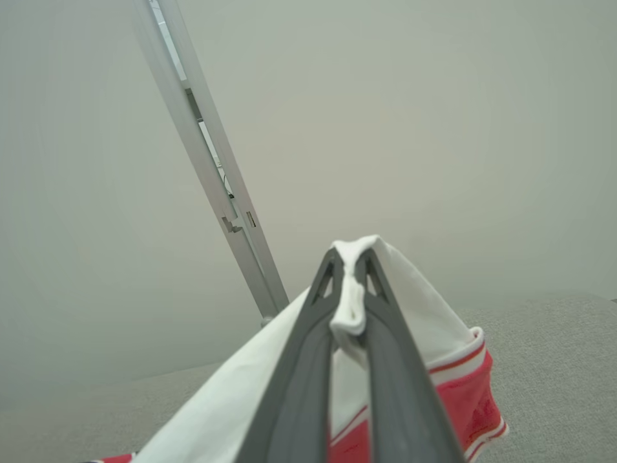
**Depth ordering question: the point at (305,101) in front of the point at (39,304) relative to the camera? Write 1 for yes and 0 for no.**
1

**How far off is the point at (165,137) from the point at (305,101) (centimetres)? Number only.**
26.6

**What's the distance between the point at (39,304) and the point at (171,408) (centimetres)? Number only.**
60.6

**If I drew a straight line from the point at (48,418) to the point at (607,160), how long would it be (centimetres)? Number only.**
101.2

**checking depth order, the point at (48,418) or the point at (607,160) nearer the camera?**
point at (48,418)

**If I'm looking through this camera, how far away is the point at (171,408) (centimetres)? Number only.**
40.6

